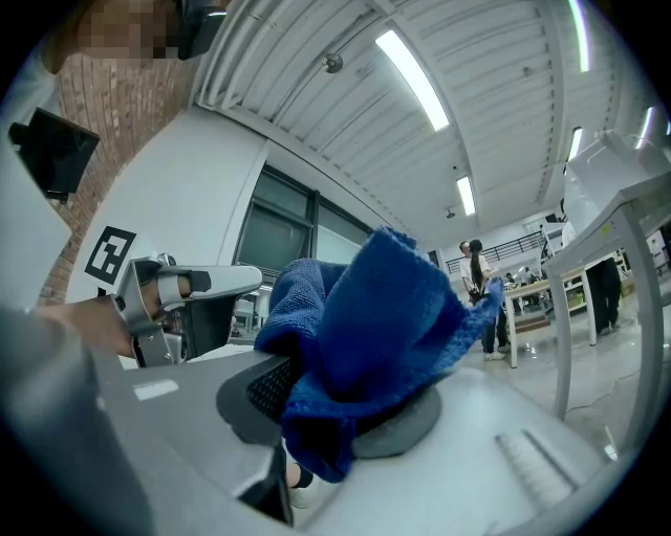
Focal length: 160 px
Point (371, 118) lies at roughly 1.49m from the camera.
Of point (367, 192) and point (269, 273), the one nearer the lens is point (269, 273).
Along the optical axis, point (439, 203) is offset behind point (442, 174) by 0.70m.
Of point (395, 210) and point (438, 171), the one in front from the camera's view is point (438, 171).
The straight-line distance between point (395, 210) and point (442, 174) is 1.19m.
